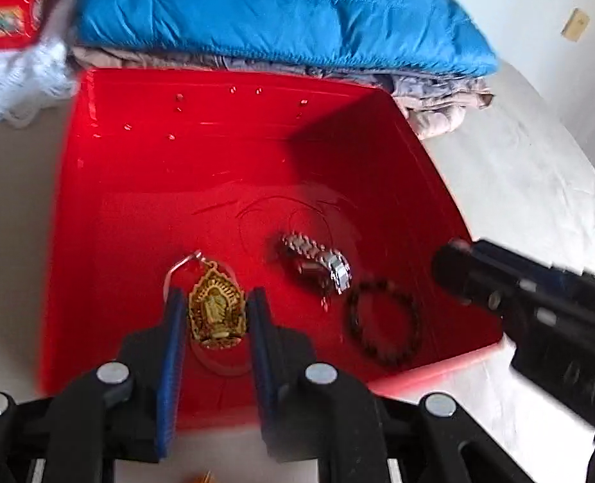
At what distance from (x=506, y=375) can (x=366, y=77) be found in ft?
1.02

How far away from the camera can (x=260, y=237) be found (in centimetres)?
28.0

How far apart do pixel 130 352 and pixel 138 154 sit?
23.3 centimetres

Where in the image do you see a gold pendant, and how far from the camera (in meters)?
(216,310), 0.123 meters

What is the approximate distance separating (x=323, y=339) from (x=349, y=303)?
1.37 inches

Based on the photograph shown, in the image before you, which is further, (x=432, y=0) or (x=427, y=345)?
(x=432, y=0)

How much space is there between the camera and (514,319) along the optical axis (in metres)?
0.12

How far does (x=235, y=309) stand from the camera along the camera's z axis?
125 millimetres

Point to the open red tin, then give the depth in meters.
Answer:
(215, 181), 0.294 meters

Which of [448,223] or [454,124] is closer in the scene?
[448,223]

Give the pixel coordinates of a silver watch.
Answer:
(314, 262)

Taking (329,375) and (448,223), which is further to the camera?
(448,223)

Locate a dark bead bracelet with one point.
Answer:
(383,322)

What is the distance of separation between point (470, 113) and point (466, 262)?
0.43 m

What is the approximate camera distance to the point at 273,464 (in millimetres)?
198

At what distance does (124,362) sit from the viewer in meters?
0.08

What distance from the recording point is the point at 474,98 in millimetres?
463

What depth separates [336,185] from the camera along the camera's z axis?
33.1 cm

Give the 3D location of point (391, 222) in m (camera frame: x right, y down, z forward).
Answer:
(0.079, -0.014, 0.321)

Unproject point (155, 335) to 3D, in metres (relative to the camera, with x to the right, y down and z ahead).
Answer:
(-0.035, 0.025, 0.094)

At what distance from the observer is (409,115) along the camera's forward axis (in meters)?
0.40
